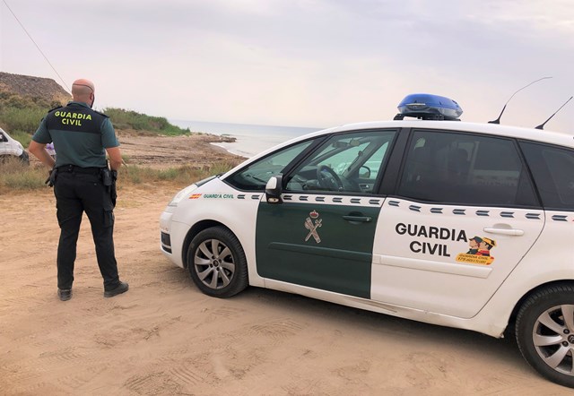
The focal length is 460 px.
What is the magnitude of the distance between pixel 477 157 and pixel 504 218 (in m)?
0.50

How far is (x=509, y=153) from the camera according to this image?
3270mm

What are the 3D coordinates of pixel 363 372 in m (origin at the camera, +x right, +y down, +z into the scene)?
(0.52, 1.19, 3.14)

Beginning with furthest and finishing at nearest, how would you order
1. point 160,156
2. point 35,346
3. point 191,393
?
point 160,156
point 35,346
point 191,393

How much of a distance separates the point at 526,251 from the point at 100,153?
11.5ft

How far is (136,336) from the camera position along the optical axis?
3570mm

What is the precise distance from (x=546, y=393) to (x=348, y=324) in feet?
4.89

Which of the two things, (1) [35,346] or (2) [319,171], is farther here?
(2) [319,171]

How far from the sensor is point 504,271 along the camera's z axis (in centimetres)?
311

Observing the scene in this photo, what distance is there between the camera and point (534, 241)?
9.89 ft

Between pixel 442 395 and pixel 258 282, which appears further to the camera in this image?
pixel 258 282

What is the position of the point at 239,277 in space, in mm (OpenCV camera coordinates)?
(-431, 726, 4227)

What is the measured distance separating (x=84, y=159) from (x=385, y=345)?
2979mm

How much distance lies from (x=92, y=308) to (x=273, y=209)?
182cm

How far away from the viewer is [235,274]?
4246mm

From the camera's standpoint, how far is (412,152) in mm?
3566

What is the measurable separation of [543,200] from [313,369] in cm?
192

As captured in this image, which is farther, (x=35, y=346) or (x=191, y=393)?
(x=35, y=346)

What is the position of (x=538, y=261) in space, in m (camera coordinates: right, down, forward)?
(1.63, 0.41, 3.00)

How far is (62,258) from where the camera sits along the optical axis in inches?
168

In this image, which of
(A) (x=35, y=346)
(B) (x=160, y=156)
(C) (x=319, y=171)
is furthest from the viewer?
(B) (x=160, y=156)

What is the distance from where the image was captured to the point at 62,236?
4273 mm

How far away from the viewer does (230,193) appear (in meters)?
4.30
